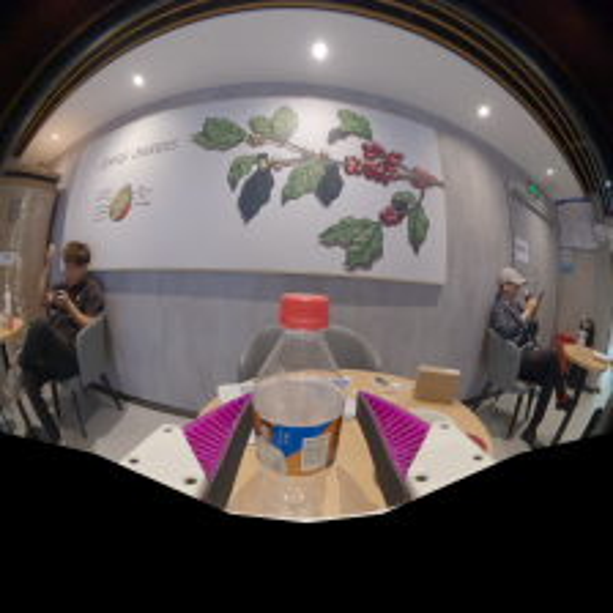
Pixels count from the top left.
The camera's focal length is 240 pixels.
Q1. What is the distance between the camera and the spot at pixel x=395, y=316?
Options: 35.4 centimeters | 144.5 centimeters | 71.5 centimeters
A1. 144.5 centimeters

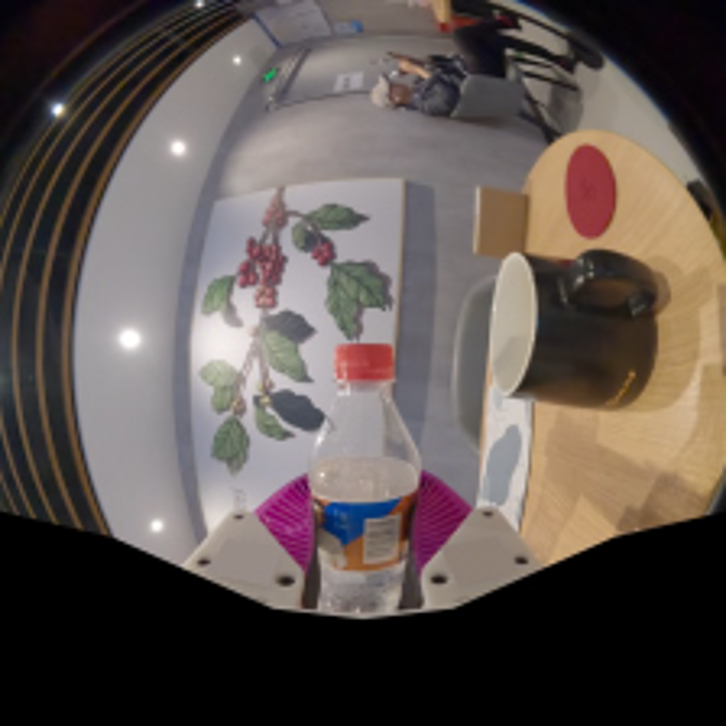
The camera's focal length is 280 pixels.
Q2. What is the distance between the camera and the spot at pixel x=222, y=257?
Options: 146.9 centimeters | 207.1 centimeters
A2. 146.9 centimeters

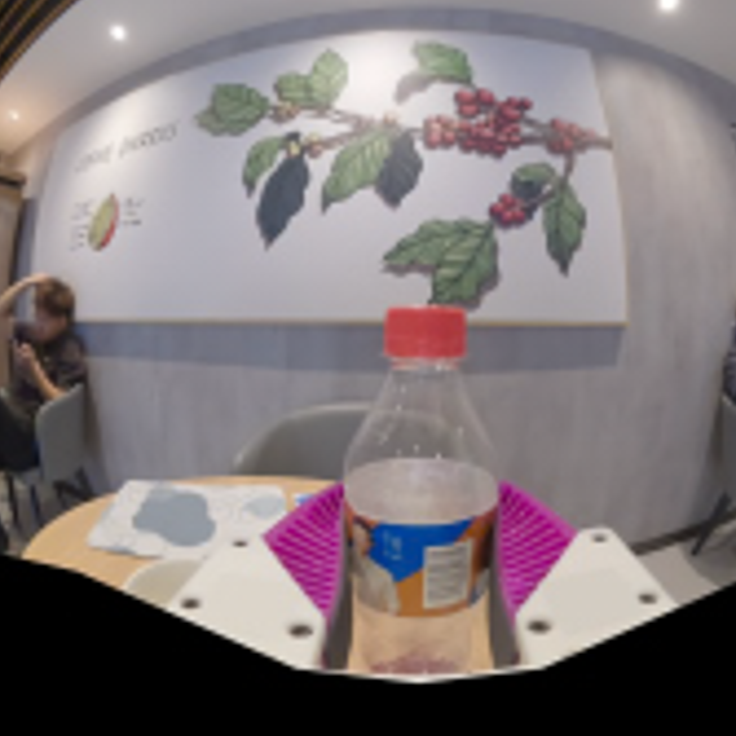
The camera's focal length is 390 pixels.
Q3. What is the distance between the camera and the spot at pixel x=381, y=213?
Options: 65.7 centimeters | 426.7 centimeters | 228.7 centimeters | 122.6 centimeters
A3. 122.6 centimeters

